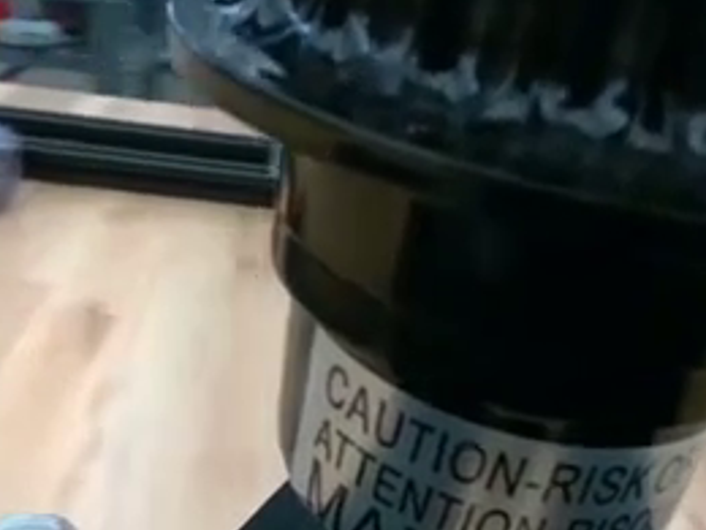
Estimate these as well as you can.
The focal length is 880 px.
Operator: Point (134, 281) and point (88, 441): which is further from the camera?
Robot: point (134, 281)
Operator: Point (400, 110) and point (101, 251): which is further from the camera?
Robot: point (101, 251)
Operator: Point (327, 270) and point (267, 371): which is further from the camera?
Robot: point (267, 371)
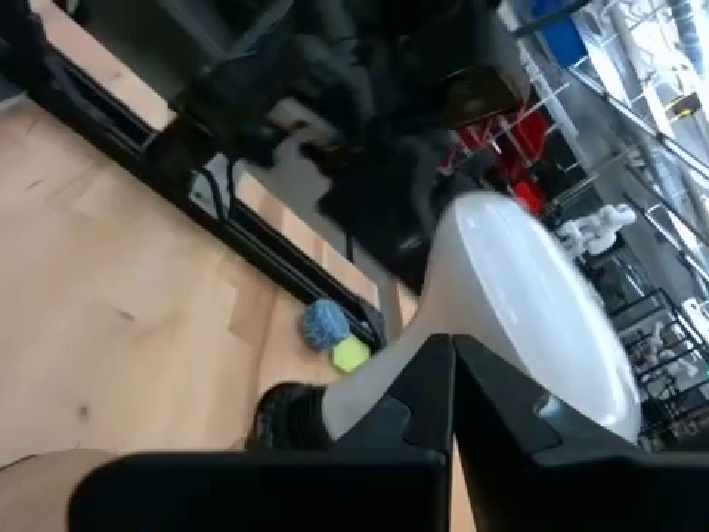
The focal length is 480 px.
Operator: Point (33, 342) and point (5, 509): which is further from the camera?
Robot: point (33, 342)
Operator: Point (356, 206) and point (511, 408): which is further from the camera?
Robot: point (356, 206)
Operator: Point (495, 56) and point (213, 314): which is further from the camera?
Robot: point (213, 314)
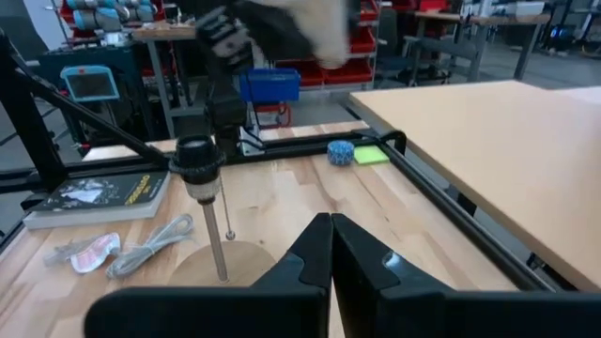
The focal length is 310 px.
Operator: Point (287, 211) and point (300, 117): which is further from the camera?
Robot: point (300, 117)
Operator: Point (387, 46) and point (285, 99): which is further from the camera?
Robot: point (387, 46)
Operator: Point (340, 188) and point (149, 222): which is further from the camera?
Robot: point (340, 188)
